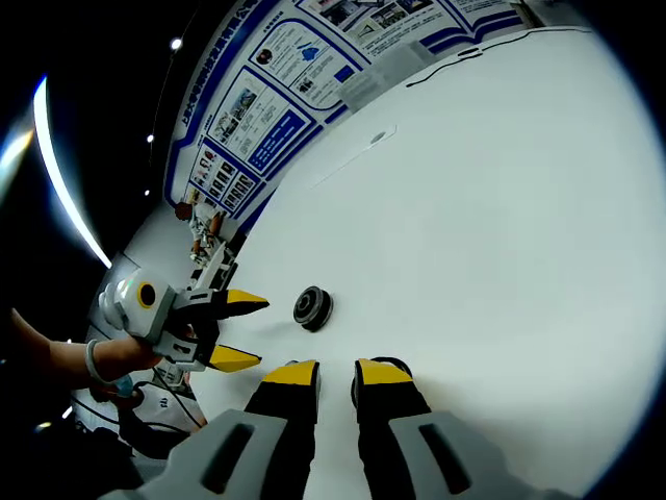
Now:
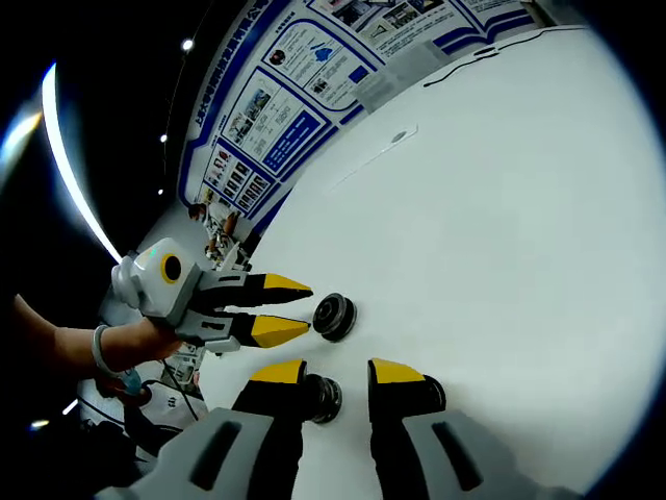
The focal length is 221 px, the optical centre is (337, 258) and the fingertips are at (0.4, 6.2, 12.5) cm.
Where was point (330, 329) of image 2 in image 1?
[308, 320]
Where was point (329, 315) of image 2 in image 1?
[307, 306]
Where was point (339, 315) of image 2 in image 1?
[316, 306]
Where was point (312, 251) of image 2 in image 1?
[294, 249]
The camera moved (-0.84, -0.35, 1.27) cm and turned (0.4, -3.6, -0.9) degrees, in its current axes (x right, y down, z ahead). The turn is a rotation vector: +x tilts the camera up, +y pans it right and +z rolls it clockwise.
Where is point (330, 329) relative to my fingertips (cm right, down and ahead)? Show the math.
Same point in image 1: (308, 320)
Lens distortion: small
With the camera's turn undone = (308, 320) rotated by (-0.4, 3.6, 0.9) degrees = (321, 321)
Shift in x = 321 − 330 = -9 px, too small to triangulate
Estimated depth ≈ 18.6 cm
Right of the camera ≈ -0.6 cm
Down from the camera ≈ 6.3 cm
Offset = (right, down, depth) − fingertips = (-0.6, 6.3, 18.6) − (0.4, 6.2, 12.5) = (-1.0, 0.1, 6.1) cm
Would the fingertips close on that exact spot? no
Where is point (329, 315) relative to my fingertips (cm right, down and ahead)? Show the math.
Same point in image 1: (307, 306)
Lens distortion: small
With the camera's turn undone = (307, 306) rotated by (-0.4, 3.6, 0.9) degrees = (320, 307)
Shift in x = 320 − 329 = -9 px, too small to triangulate
Estimated depth ≈ 19.3 cm
Right of the camera = (x − centre x) × depth ÷ focal length = (329 − 337) × 19.3 ÷ 221 = -0.7 cm
Down from the camera = (y − centre y) × depth ÷ focal length = (315 − 258) × 19.3 ÷ 221 = 5.0 cm
Offset = (right, down, depth) − fingertips = (-0.7, 5.0, 19.3) − (0.4, 6.2, 12.5) = (-1.1, -1.2, 6.8) cm
Would the fingertips close on that exact spot? no
